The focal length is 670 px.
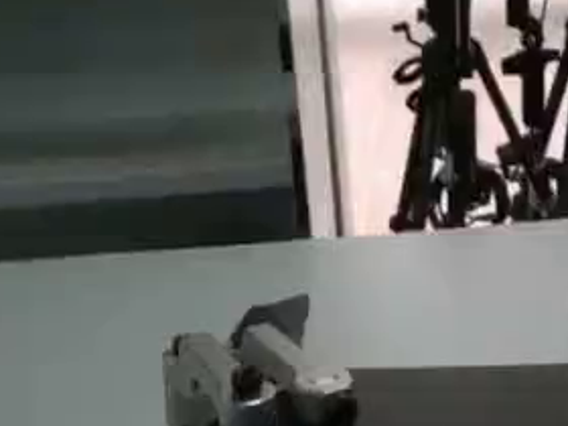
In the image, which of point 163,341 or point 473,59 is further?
point 473,59

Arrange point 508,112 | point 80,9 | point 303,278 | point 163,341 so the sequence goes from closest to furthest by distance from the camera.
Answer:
1. point 163,341
2. point 303,278
3. point 508,112
4. point 80,9

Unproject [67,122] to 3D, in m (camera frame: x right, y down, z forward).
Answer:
(-0.418, -0.184, 1.453)

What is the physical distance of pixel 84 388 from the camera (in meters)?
0.41

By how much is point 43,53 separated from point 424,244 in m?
1.11

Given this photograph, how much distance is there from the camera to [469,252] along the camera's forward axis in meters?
0.50

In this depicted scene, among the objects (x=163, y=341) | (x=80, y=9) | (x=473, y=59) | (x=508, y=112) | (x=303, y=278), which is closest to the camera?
(x=163, y=341)

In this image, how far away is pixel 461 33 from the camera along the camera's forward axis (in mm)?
952

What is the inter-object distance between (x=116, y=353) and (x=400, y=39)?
3.869 ft

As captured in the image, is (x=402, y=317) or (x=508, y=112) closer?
(x=402, y=317)

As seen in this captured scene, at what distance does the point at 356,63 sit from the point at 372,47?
51mm

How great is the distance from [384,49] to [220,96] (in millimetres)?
374

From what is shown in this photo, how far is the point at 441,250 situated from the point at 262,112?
36.18 inches

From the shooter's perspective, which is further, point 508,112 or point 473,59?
point 508,112

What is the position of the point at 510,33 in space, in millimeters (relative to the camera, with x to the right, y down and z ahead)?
(500, -399, 1412)

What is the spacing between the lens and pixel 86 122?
1.45 metres

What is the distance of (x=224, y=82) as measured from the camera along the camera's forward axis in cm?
138.5

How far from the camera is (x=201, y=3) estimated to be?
134.4 cm

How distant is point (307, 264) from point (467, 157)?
1.907 feet

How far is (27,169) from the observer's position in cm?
118.6

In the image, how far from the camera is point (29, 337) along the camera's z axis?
477mm

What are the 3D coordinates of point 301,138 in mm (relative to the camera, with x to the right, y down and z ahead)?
(27, -101, 928)

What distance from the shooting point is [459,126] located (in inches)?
39.47
